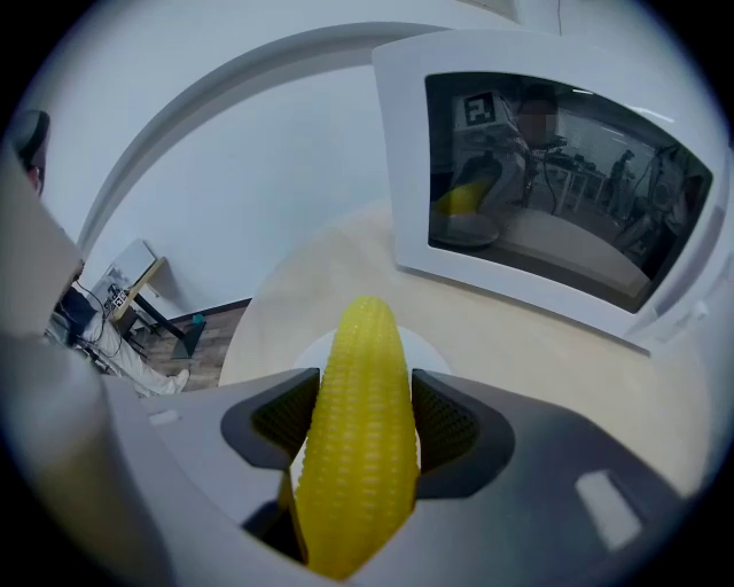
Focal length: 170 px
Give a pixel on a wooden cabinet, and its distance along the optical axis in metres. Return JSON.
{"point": null, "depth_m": null}

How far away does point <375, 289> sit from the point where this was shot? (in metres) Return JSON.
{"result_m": 0.240}

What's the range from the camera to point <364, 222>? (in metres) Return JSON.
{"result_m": 0.412}

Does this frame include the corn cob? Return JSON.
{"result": true}

